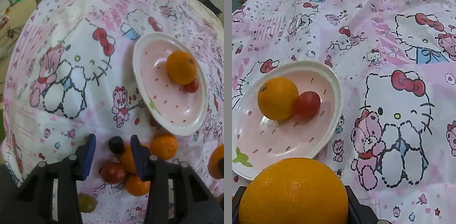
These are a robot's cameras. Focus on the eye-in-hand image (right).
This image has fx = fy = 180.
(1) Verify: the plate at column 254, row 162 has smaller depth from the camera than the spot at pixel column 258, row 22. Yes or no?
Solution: yes
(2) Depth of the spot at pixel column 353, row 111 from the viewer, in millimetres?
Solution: It's about 220 millimetres away.
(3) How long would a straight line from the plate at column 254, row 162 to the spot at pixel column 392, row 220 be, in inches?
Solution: Around 7.6 inches, point to point.
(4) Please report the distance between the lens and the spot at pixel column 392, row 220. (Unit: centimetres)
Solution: It's about 14.2 centimetres away.
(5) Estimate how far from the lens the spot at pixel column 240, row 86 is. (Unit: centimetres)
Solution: I'd estimate 33.5 centimetres.
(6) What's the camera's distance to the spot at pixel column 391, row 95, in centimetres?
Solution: 20.8 centimetres or so.
